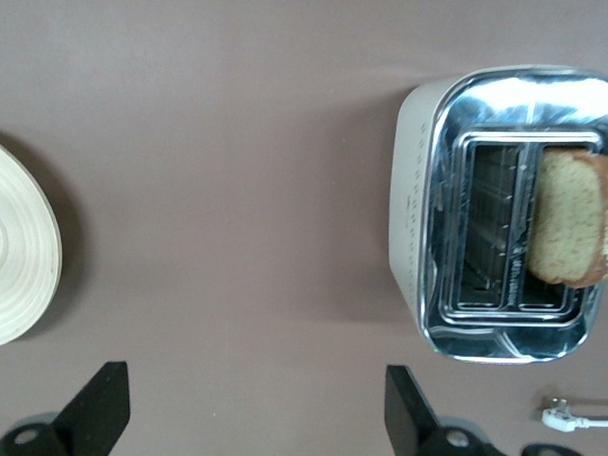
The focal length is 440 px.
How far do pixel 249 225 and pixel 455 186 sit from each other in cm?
27.5

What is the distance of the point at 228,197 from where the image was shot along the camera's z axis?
53.8 centimetres

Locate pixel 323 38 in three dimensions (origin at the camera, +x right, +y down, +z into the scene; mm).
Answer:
(22, -214, 486)

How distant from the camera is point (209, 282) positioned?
569 millimetres

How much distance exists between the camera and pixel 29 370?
613 mm

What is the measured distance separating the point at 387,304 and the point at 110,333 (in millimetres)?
378

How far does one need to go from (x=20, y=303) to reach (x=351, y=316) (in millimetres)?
428

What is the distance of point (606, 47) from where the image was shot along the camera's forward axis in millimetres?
485

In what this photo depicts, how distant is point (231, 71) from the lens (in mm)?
497

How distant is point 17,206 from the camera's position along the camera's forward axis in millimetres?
517

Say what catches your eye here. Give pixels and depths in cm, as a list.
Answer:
- bread [574,231]: 33.3 cm
- toaster [447,226]: 35.9 cm

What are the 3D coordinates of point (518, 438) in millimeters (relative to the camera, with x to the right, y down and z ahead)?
(301, 295, 624)

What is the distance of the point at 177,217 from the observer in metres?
0.546

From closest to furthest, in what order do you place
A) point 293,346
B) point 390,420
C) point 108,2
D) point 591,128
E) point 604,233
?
1. point 390,420
2. point 604,233
3. point 591,128
4. point 108,2
5. point 293,346

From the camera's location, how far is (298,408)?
618mm

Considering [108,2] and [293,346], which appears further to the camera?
[293,346]

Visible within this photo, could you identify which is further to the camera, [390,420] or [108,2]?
[108,2]

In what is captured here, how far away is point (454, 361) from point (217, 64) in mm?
485
